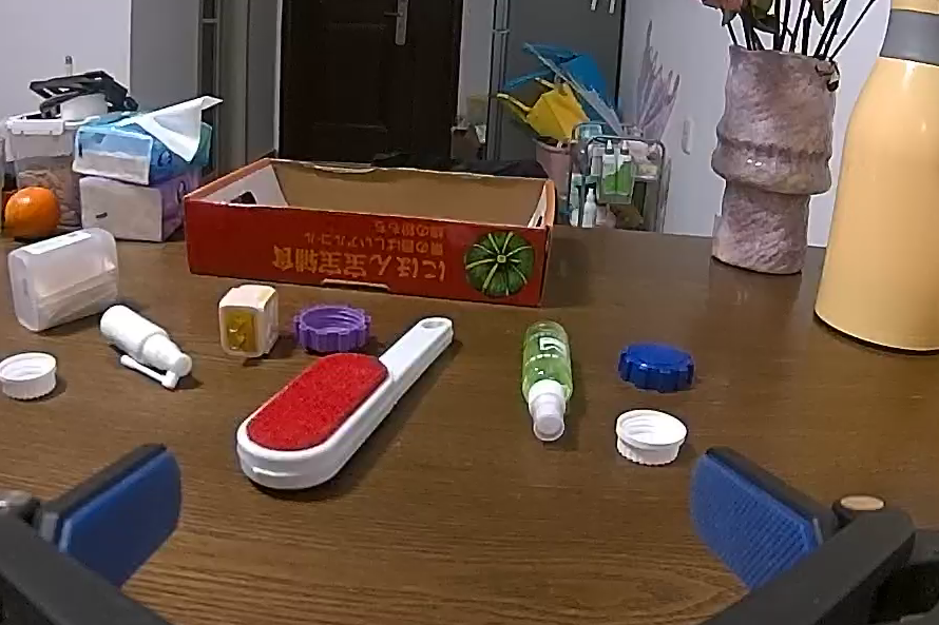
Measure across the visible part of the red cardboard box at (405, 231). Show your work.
Real span ≈ 32.1 cm
Opposite edges: (186, 212), (548, 244)
Span in pixels = √((548 - 186)² + (244 - 212)²) = 363 px
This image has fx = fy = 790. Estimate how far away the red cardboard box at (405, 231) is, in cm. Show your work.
Distance = focal length · real span / span in pixels = 790 · 32.1 / 363 = 69.9 cm
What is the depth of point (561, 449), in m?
0.44
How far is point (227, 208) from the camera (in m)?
0.67
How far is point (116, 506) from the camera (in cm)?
10.5
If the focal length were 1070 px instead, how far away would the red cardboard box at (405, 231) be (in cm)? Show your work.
Distance = focal length · real span / span in pixels = 1070 · 32.1 / 363 = 94.6 cm
